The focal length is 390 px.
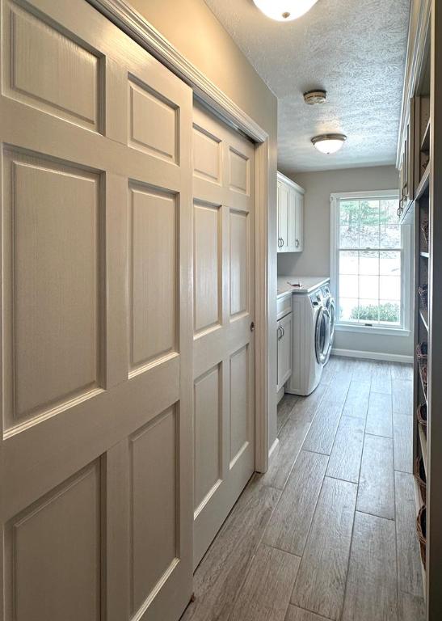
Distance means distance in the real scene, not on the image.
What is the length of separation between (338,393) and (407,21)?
301cm

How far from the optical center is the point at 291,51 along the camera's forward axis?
6.68 ft

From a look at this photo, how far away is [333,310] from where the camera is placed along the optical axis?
15.9 feet

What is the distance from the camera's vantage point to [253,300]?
234cm

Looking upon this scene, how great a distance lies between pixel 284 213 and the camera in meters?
4.29

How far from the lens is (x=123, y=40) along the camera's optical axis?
3.63 feet

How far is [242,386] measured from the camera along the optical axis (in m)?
2.25

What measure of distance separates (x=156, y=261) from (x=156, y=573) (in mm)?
1072

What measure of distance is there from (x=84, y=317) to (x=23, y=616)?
26.6 inches

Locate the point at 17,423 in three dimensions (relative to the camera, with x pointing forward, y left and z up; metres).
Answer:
(0.84, 0.44, -0.24)

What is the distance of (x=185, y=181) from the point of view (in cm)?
146

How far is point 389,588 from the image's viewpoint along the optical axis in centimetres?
162

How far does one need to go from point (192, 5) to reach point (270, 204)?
3.64ft

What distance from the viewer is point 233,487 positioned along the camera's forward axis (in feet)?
7.00

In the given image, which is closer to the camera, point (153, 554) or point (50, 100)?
point (50, 100)

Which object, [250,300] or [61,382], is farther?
[250,300]

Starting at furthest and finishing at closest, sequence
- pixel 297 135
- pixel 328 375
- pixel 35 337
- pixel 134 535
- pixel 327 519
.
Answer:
pixel 328 375 → pixel 297 135 → pixel 327 519 → pixel 134 535 → pixel 35 337

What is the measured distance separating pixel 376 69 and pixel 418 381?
5.95 feet

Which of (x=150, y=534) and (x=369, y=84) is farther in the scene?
(x=369, y=84)

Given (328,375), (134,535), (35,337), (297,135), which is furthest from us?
(328,375)

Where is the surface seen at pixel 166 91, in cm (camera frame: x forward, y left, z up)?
(132, 18, 74)

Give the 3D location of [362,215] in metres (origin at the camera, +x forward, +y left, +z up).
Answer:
(5.02, -1.82, 1.22)

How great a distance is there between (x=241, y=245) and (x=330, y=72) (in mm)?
1166
